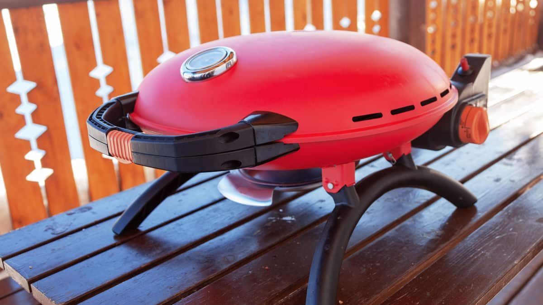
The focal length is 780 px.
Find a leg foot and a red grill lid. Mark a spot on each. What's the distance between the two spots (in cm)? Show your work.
Leg foot: pixel (150, 200), depth ≈ 137.4 cm
Red grill lid: pixel (300, 87), depth ≈ 108.9 cm
Offset across the image ≈ 30.8 cm
Depth offset = 137.4 - 108.9 = 28.5 cm
Total distance = √(offset across the image² + depth offset²) = √(30.8² + 28.5²) = 42.0 cm
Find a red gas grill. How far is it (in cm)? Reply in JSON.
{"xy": [296, 126], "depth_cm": 107.2}
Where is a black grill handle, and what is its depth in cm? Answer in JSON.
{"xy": [192, 146], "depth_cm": 102.5}
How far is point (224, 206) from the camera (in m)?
1.478
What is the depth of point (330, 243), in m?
1.147
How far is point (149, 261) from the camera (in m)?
1.280
